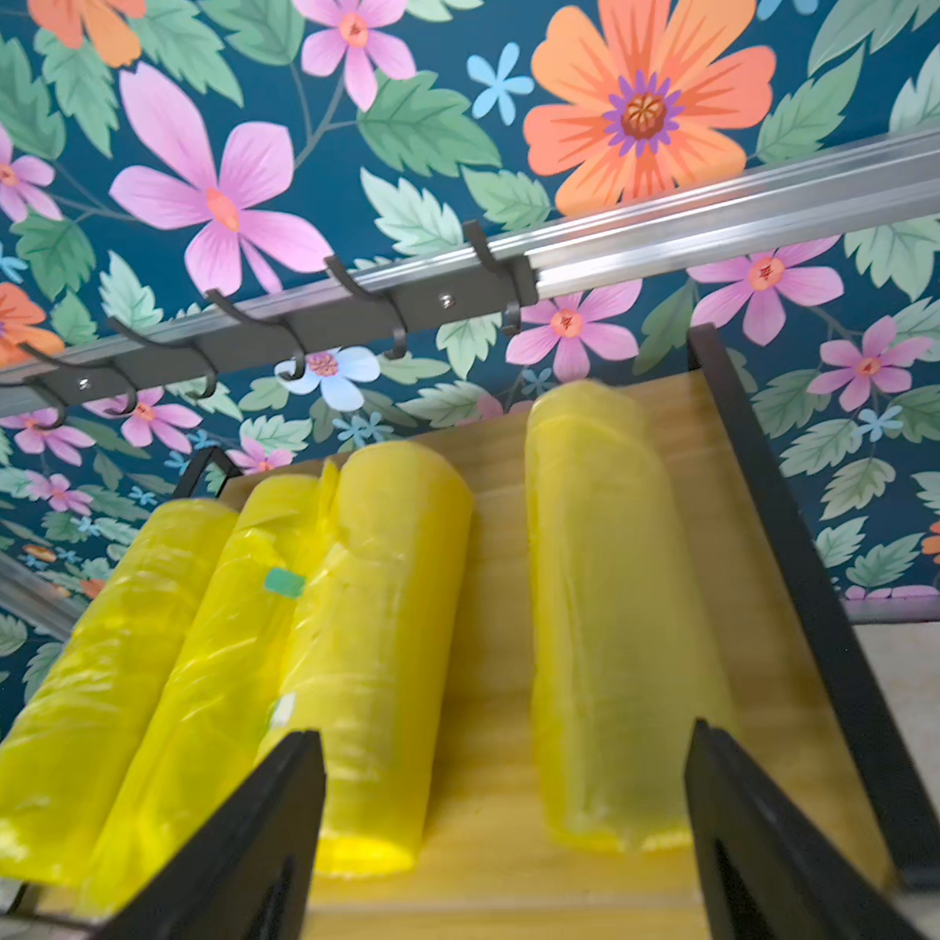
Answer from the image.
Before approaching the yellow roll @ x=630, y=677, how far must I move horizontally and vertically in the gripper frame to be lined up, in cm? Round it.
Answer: Go 4 cm right and 3 cm down.
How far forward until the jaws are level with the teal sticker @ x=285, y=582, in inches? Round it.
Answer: Approximately 4 in.
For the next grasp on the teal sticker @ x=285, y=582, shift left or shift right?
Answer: Looks like left.
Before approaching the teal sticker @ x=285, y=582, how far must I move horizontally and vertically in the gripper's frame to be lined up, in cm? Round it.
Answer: You'd move 8 cm left and 4 cm down.
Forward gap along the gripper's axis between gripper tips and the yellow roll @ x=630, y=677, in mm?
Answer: About 42 mm along the axis.
